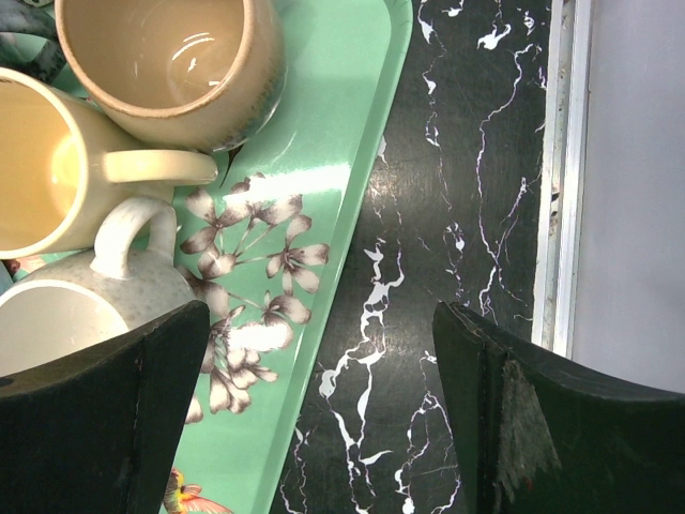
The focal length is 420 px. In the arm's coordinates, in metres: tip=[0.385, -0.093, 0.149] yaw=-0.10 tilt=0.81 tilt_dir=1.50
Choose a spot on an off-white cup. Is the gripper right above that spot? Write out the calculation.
Off-white cup: at (93, 295)
Where the gripper would land: (331, 274)
Offset right in the image: about -0.105 m
Offset up in the image: about -0.002 m
Image right, in the arm's axes = (cos(yaw), sin(yaw)) = (cos(-0.10), sin(-0.10)) = (0.995, -0.100)
Image up, in the arm's axes = (-sin(yaw), cos(yaw)) = (0.100, 0.995)
Move = offset right * image right + offset up * image up = -0.105 * (0.995, -0.100) + (-0.002) * (0.100, 0.995) = (-0.105, 0.009) m
New position = tip + move = (0.385, -0.093) + (-0.105, 0.009) = (0.280, -0.084) m
Distance to move = sqrt((-0.105)^2 + 0.009^2) = 0.105 m
Lined up (within 0.02 m)? 0.105 >= 0.02, so no
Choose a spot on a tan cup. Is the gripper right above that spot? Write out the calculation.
Tan cup: at (186, 74)
Where the gripper would land: (331, 274)
Offset right in the image: about -0.088 m
Offset up in the image: about 0.123 m
Image right, in the arm's axes = (cos(yaw), sin(yaw)) = (cos(-0.10), sin(-0.10)) = (0.995, -0.100)
Image up, in the arm's axes = (-sin(yaw), cos(yaw)) = (0.100, 0.995)
Move = offset right * image right + offset up * image up = -0.088 * (0.995, -0.100) + 0.123 * (0.100, 0.995) = (-0.075, 0.131) m
New position = tip + move = (0.385, -0.093) + (-0.075, 0.131) = (0.310, 0.038) m
Distance to move = sqrt((-0.075)^2 + 0.131^2) = 0.151 m
Lined up (within 0.02 m)? 0.151 >= 0.02, so no
